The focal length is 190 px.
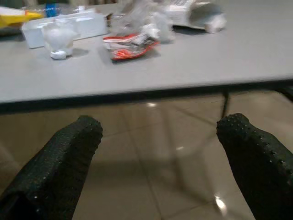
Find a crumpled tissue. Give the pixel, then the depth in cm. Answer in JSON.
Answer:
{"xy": [58, 37], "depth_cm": 28.2}

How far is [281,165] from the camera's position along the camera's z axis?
0.061 metres

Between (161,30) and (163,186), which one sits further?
(163,186)

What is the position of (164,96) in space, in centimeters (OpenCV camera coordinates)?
(1.8, -1.4, 20.0)

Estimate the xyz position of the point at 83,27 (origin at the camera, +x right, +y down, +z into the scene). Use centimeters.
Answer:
(-11.6, -14.8, 34.0)

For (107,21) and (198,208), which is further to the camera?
(198,208)

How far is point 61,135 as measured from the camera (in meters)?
0.075

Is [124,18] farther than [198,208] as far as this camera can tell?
No

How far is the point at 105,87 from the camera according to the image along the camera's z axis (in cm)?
19.7

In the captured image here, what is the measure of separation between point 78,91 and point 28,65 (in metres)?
0.121

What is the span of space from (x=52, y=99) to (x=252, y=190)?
7.47 inches

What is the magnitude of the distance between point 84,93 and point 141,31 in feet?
0.516

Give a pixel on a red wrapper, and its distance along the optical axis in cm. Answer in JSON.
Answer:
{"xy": [130, 45], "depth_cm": 26.4}

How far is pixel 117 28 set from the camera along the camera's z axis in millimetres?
328

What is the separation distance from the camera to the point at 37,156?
0.065 metres

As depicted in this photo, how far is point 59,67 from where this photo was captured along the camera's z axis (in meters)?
0.249

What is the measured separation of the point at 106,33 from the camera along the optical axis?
1.165 feet

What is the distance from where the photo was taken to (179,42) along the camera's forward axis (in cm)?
29.0

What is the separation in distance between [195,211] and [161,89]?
752 millimetres
